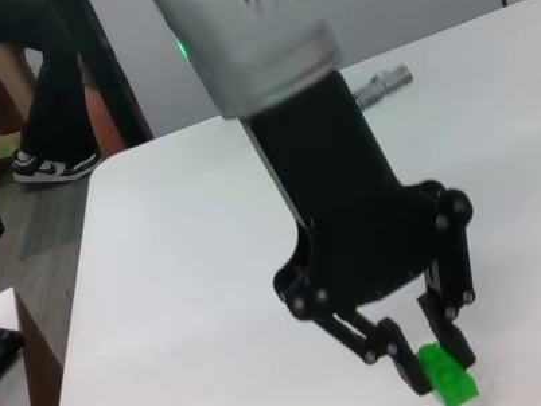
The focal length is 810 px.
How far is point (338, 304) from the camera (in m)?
0.30
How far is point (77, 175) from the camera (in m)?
2.31
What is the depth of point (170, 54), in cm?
80.1
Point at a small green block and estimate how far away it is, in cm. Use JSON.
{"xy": [454, 385], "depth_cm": 34.4}
